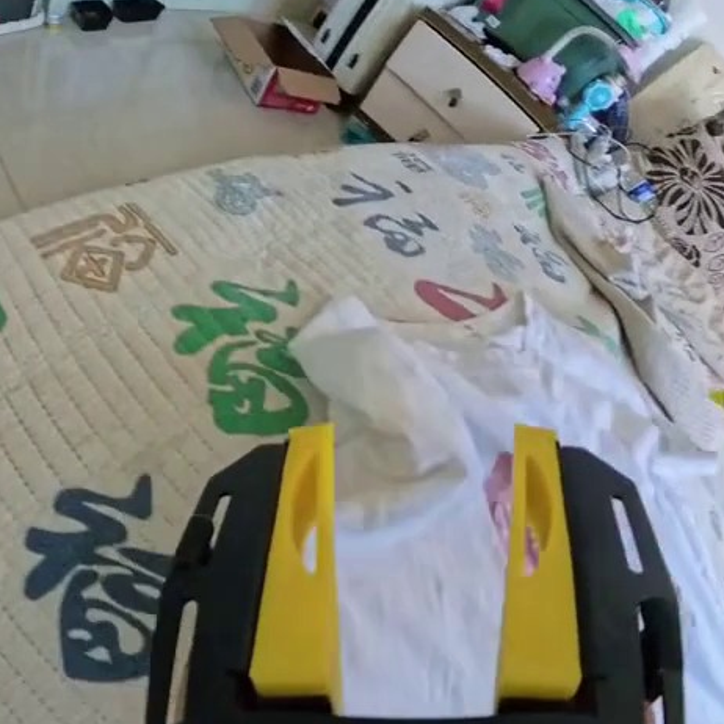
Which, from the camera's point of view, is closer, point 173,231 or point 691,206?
point 173,231

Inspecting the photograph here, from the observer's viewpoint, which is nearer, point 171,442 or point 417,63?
point 171,442

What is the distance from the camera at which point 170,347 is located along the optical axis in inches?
9.42

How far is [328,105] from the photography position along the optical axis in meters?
1.461

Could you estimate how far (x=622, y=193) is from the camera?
0.983 meters

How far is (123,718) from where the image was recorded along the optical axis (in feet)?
0.417

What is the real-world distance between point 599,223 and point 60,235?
2.726ft

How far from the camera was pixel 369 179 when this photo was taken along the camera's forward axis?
451 mm

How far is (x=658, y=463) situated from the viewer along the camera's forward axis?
454 millimetres

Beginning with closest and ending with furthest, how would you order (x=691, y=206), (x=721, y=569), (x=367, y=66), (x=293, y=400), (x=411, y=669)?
(x=411, y=669) < (x=293, y=400) < (x=721, y=569) < (x=691, y=206) < (x=367, y=66)

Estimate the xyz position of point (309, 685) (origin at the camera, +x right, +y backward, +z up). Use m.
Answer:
(-0.010, -0.056, -0.049)

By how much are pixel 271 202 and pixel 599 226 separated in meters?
0.648

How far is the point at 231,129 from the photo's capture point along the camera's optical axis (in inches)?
45.86

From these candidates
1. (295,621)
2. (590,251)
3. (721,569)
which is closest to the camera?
(295,621)

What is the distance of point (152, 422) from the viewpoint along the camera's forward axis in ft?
0.694

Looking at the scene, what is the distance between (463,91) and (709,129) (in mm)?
777

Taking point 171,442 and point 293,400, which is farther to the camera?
point 293,400

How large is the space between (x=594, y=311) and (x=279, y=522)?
24.46 inches

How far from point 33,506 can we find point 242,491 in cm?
14.3

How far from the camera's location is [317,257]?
343 millimetres

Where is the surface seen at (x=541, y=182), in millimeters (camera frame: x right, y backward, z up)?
(327, -750, 346)

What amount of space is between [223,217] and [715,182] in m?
1.377

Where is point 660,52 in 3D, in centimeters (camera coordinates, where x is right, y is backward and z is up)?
(98.9, -110.3, 113.7)
